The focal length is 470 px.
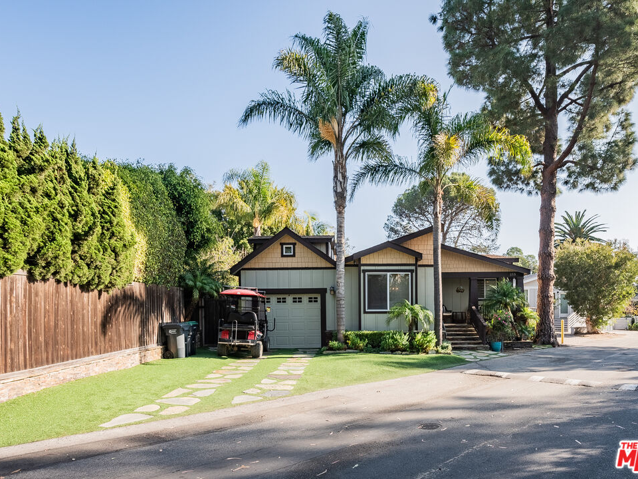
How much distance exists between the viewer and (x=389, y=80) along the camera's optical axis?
15851mm

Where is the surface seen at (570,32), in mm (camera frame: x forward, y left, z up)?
(18165, -9723, 7973)

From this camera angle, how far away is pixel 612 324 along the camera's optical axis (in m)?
28.9

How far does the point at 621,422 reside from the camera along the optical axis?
21.4 feet

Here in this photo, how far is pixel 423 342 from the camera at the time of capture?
15.4 m

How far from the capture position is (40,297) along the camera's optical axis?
9109mm

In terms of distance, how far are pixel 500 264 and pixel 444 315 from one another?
120 inches

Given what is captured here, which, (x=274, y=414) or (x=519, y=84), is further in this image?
(x=519, y=84)

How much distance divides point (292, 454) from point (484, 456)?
7.03 ft

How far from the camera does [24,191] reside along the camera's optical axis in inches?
335

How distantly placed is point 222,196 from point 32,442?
67.4ft

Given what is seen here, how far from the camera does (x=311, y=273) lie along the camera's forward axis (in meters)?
18.6

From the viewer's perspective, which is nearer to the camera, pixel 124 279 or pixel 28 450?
pixel 28 450

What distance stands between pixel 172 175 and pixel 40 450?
541 inches

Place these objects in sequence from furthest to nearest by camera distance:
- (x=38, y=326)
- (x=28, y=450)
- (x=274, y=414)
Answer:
(x=38, y=326) > (x=274, y=414) > (x=28, y=450)

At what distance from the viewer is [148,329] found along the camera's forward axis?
44.8 feet

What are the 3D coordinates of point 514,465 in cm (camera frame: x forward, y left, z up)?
(492, -205, -236)

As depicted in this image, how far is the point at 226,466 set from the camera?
5027mm

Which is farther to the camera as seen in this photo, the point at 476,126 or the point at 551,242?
the point at 551,242

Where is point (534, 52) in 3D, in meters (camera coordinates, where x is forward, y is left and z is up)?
(20.29, -9.31, 8.07)

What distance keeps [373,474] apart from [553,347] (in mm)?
16690

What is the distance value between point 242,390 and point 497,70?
17.1 m

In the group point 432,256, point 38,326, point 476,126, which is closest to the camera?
point 38,326
